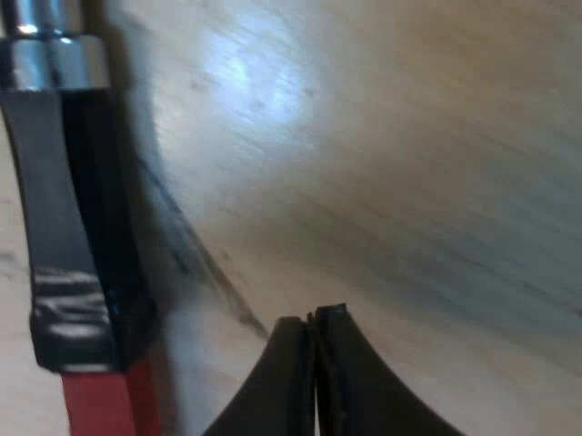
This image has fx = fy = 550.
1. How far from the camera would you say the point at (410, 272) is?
15.7 cm
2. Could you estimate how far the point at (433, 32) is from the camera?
13.5 cm
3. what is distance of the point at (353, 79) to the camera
14.0 cm
